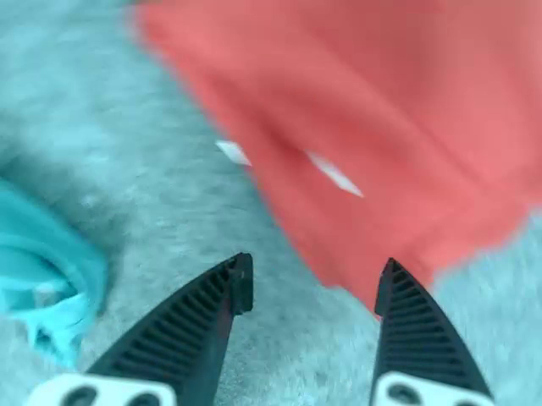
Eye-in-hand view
depth of the surface at (x=170, y=47) - 133 millimetres
real distance the surface at (x=390, y=65) to the surface at (x=242, y=31) - 63 millimetres
distance from the surface at (x=407, y=344) to the surface at (x=174, y=200) - 159 millimetres
